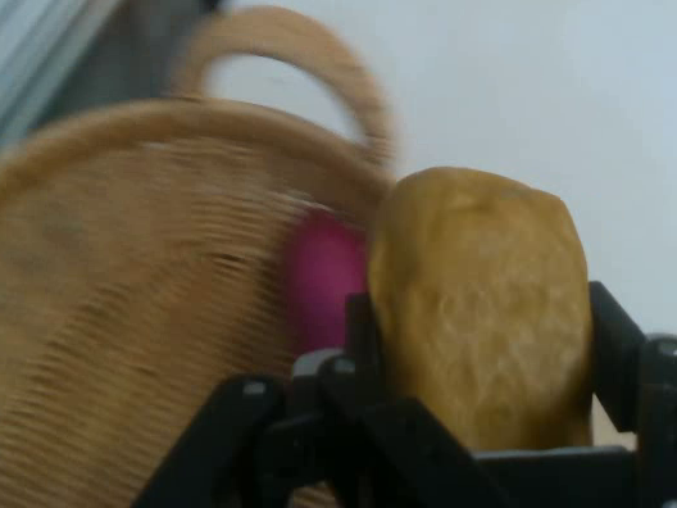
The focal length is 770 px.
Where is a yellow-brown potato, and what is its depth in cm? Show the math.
Pixel: (482, 304)
Opposite edges: (375, 309), (589, 309)
Apparent span = 589 - 375 = 214 px
Actual span: about 4.4 cm
Depth = focal length * actual span / apparent span = 770 * 4.4 / 214 = 15.8 cm
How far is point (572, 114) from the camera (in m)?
0.43
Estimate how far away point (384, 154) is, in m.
0.36
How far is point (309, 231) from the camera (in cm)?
36.6
